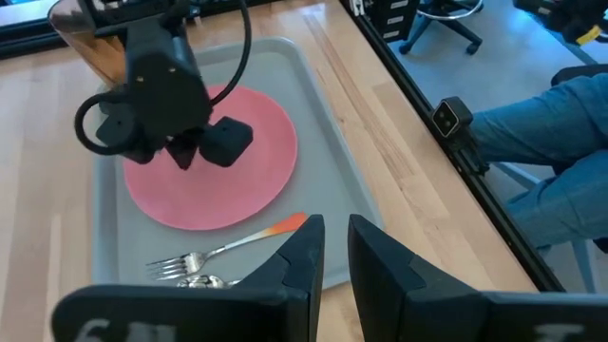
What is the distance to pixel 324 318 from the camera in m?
0.360

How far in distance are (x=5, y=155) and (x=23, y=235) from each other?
15.3cm

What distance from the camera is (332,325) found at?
0.357 m

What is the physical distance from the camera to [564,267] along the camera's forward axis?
1226 millimetres

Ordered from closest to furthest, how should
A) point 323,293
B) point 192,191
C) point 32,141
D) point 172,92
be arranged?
point 172,92 < point 323,293 < point 192,191 < point 32,141

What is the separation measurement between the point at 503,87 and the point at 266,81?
173.8cm

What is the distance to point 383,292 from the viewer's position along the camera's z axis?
70mm

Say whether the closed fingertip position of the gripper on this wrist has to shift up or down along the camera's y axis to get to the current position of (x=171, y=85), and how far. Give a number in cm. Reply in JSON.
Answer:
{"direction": "up", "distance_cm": 9.0}

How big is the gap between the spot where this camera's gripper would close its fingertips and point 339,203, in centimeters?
32.4

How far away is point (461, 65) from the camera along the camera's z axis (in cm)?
184.9

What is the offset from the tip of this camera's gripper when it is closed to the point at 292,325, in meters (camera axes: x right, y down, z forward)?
(-0.012, -0.001, -0.074)

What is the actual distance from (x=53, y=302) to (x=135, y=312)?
1.499 feet

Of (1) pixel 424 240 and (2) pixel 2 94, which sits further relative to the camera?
(2) pixel 2 94

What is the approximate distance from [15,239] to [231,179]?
0.291 m

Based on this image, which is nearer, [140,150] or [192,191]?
[140,150]

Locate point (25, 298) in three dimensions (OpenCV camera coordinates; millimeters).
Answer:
(-339, 150, 367)

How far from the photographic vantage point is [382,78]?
0.558m

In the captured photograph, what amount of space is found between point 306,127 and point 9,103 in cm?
51.1

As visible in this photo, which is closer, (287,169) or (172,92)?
(172,92)

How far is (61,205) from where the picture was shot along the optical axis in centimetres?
42.8

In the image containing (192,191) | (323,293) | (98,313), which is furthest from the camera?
(192,191)

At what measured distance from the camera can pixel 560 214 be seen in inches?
29.24

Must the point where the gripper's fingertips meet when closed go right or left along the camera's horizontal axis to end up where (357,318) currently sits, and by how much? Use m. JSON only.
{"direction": "right", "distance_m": 0.050}

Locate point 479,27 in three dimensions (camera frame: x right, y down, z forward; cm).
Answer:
(115.9, -98.9, 204.4)

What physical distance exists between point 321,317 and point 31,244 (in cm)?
38.8

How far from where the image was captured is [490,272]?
38.8 centimetres

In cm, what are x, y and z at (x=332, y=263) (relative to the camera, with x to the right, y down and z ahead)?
(3.2, 11.3, 39.0)
